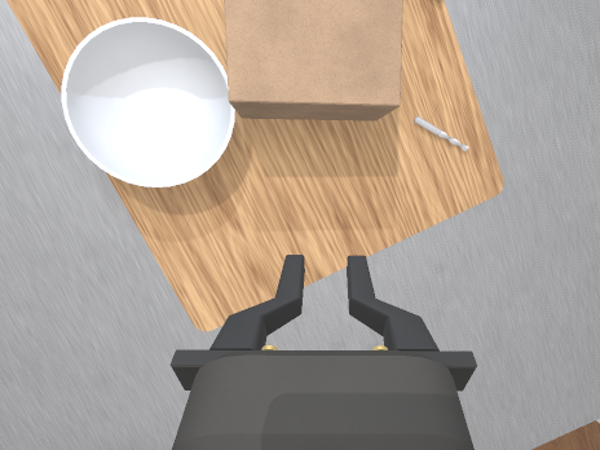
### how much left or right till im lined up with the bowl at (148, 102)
Left: 142 millimeters

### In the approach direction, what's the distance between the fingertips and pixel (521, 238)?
137 millimeters

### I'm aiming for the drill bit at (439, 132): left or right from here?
Right

